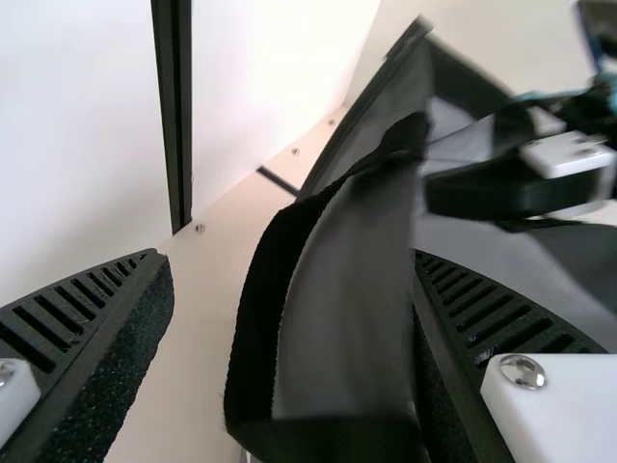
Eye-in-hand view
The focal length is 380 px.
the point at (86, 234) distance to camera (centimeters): 39.2
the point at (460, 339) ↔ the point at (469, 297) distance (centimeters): 1.5
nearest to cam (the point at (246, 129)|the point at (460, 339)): point at (460, 339)
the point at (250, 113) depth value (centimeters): 52.8
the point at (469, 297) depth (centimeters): 9.2
